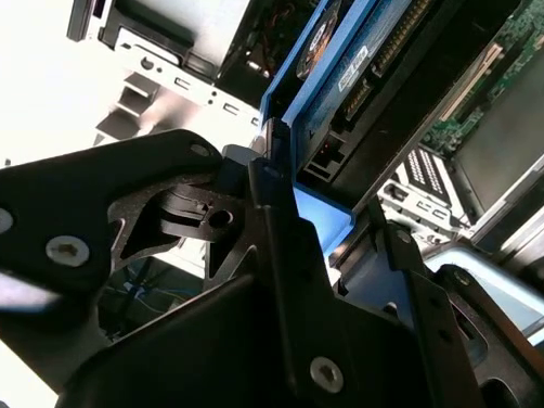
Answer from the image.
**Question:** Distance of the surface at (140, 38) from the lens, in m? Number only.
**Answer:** 0.286

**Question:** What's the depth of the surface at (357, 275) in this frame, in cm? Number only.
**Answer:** 12.9

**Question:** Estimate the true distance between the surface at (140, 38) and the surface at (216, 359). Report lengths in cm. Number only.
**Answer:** 26.7

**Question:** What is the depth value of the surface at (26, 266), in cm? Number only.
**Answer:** 6.6

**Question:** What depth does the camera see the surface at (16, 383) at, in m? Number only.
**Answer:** 0.066

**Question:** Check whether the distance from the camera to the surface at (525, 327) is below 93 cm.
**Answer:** yes

